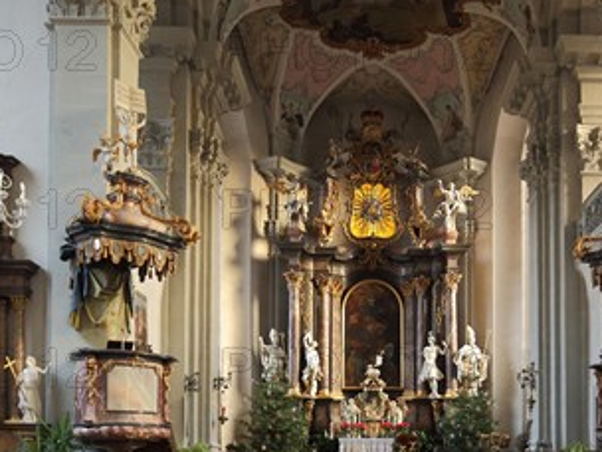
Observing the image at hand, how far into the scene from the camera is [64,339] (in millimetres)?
12406

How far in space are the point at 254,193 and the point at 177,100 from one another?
882 centimetres

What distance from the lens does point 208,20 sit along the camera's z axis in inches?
744

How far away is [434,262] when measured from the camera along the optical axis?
2656 centimetres

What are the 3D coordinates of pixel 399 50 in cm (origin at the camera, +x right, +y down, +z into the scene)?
(209, -373, 2580)

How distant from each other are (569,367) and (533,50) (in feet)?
16.6

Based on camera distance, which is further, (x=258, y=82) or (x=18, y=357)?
(x=258, y=82)

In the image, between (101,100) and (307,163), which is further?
(307,163)

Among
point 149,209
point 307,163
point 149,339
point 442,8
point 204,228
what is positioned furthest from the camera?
point 307,163

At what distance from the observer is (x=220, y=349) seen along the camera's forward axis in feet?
77.8

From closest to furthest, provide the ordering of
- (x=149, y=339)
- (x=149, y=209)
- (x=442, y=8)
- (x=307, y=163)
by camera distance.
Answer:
(x=149, y=209)
(x=149, y=339)
(x=442, y=8)
(x=307, y=163)

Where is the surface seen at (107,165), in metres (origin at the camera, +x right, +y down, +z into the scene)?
(-1.87, -0.58, 12.04)

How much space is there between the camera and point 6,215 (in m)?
12.9

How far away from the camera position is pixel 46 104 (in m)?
13.5

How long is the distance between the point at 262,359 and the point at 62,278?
40.9 feet

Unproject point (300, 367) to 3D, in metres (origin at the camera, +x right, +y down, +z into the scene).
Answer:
(-0.02, 3.02, 25.83)

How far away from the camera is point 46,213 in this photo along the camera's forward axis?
43.4 feet

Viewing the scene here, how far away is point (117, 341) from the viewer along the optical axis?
39.9 feet

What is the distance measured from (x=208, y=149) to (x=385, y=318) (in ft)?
28.1

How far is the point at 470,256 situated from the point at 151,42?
11.5 meters

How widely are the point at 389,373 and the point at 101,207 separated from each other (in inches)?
619

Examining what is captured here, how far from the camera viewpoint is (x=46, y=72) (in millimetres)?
13567

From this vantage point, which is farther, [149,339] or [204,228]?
[204,228]
